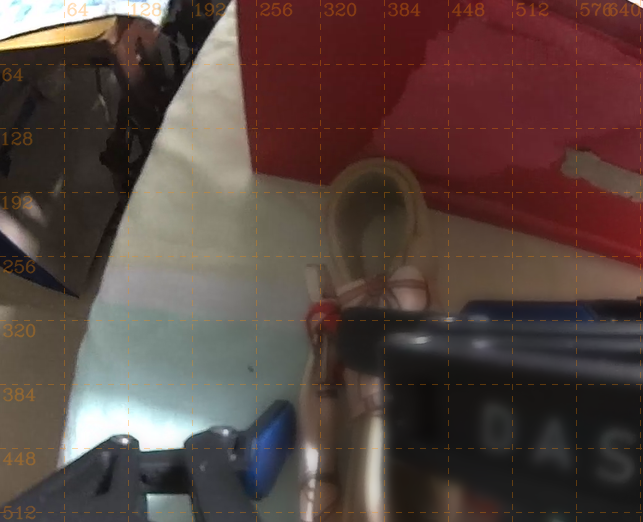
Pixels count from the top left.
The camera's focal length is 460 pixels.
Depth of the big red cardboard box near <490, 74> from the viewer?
108 millimeters
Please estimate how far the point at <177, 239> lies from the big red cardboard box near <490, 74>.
137 millimeters
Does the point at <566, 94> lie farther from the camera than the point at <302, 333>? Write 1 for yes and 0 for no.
0
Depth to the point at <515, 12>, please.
85 millimeters
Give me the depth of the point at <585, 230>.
172 millimeters
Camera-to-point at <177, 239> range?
187 millimeters
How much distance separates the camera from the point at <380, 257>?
174 millimeters
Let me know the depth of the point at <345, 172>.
167 millimeters
